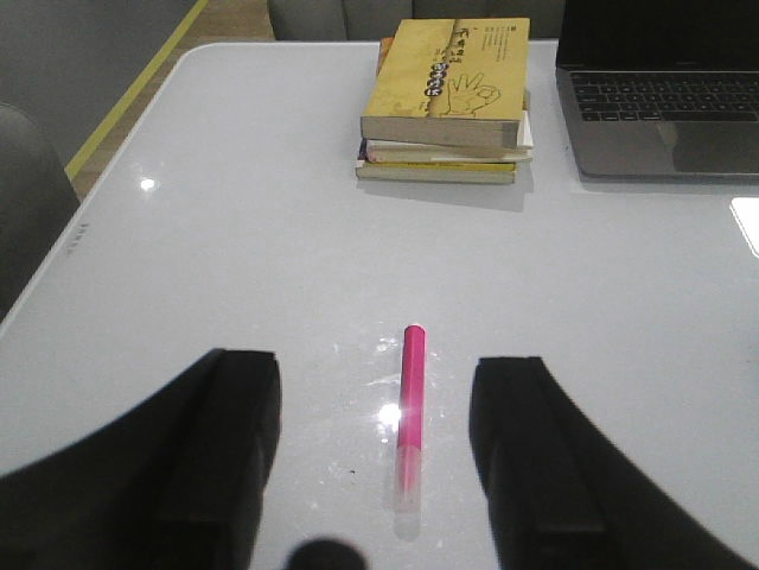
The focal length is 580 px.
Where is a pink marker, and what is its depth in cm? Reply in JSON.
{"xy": [415, 337], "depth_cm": 41.5}
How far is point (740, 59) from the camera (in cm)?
66.8
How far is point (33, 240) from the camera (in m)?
0.679
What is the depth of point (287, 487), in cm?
35.9
